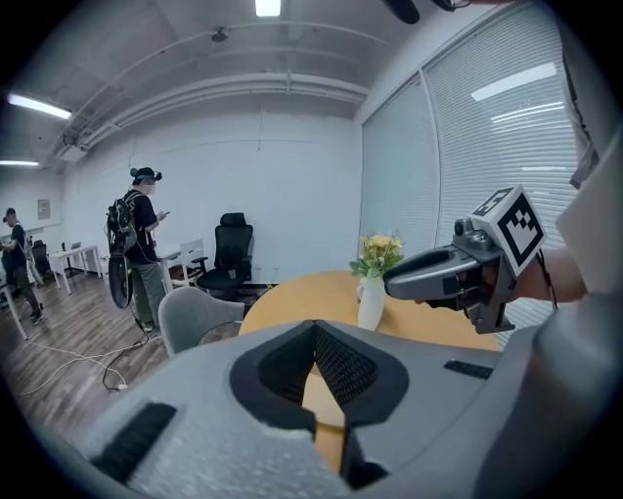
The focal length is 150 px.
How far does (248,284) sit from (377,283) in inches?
81.93

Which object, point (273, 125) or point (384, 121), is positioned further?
point (273, 125)

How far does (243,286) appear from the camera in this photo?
2102 mm

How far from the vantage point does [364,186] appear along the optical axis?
5.717 feet

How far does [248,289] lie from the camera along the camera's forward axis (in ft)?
6.93

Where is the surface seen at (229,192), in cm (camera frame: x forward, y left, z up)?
(177.1, 111.2, 77.5)

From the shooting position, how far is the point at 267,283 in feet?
7.00

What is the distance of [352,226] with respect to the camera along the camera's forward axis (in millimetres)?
2004

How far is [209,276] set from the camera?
143.7 cm

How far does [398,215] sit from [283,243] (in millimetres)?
1446

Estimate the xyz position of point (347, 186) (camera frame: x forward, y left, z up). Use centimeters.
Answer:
(190.4, -49.8, 87.1)

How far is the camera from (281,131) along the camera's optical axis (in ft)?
5.57

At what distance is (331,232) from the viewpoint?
2.01 meters

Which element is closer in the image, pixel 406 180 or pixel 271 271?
pixel 406 180

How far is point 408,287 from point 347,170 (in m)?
2.11

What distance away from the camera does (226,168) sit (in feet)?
5.58

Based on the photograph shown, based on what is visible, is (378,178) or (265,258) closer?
(378,178)

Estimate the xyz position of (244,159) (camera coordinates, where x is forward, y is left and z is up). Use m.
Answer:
(1.714, 0.900, 1.213)

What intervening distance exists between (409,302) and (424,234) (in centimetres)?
58.2

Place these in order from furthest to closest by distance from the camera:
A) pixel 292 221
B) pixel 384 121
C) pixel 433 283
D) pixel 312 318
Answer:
pixel 292 221 → pixel 384 121 → pixel 312 318 → pixel 433 283

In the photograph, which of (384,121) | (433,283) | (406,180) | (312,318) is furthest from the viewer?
(384,121)

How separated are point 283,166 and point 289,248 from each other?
1112 millimetres

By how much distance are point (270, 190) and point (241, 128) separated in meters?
1.05
